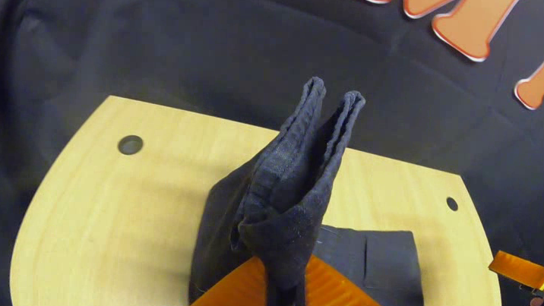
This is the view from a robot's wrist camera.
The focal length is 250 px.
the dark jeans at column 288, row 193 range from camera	5.0in
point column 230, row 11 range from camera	16.7in
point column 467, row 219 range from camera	20.0in
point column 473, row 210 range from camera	21.4in
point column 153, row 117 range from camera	23.0in
